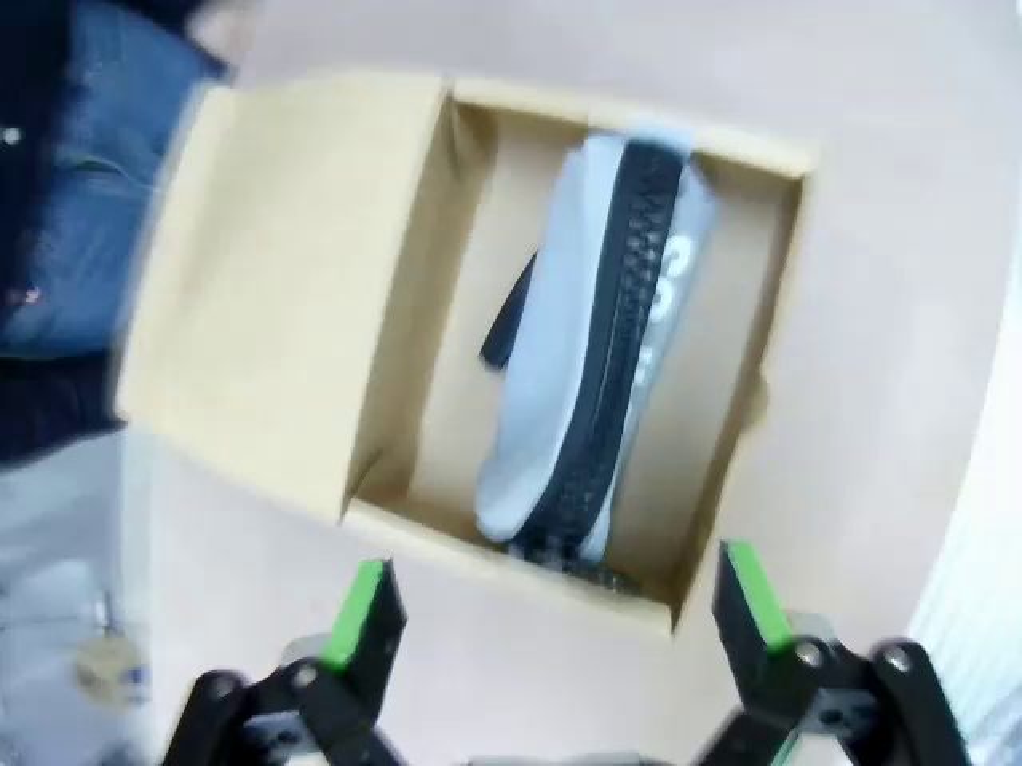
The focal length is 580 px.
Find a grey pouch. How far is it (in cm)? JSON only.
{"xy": [583, 327], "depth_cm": 23.7}
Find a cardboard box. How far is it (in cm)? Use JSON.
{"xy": [348, 222], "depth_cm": 28.1}
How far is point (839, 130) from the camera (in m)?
0.295
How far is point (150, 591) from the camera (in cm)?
44.6
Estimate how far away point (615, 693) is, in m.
0.352
